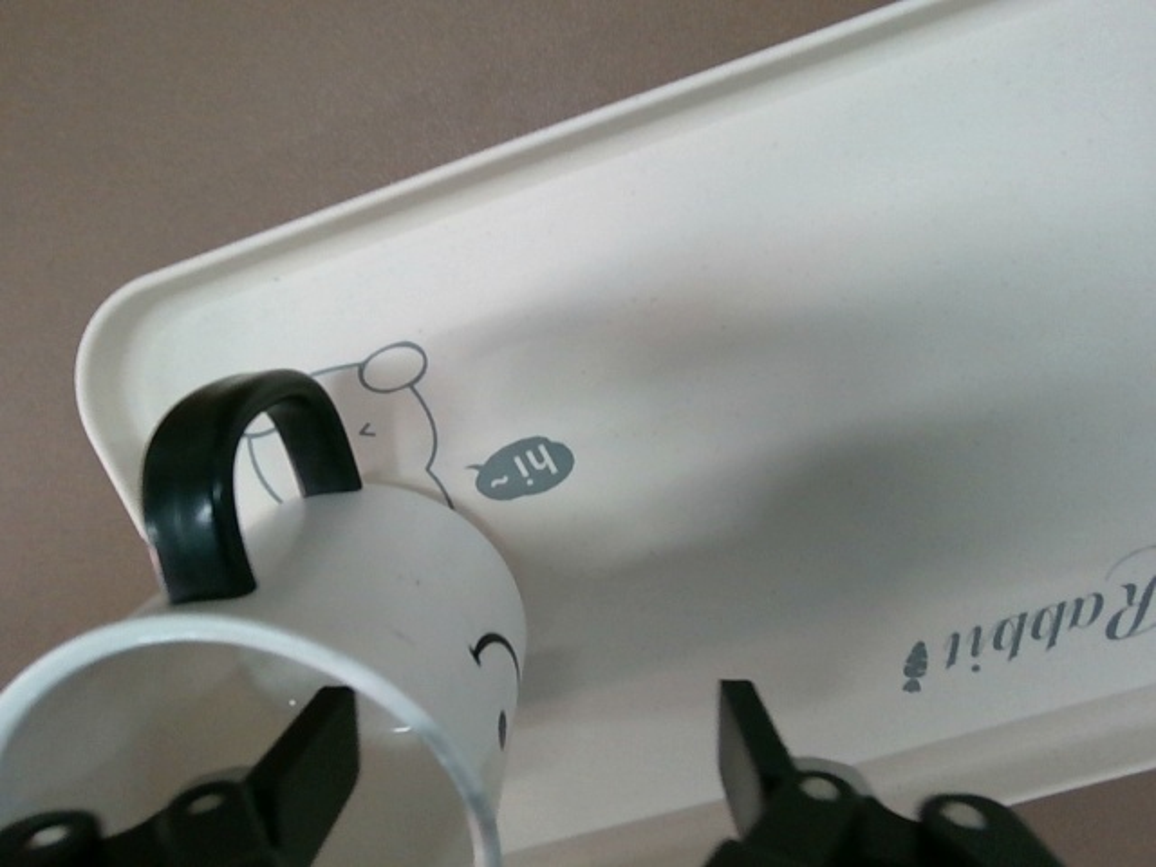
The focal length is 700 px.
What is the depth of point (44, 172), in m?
0.179
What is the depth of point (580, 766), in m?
0.218
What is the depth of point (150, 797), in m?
0.156
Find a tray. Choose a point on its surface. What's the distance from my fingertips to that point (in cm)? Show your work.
Where the fingertips would meet: at (539, 705), depth ≈ 16.4 cm
Tray: at (772, 353), depth ≈ 18.5 cm
Ahead = object depth - fingertip depth = 18.5 - 16.4 = 2.1 cm
Right of the fingertips ≈ 6.0 cm
Down from the fingertips ≈ -8.6 cm
Total distance = √(ahead² + right² + down²) = √(2.1² + 6.0² + (-8.6)²) = 10.7 cm
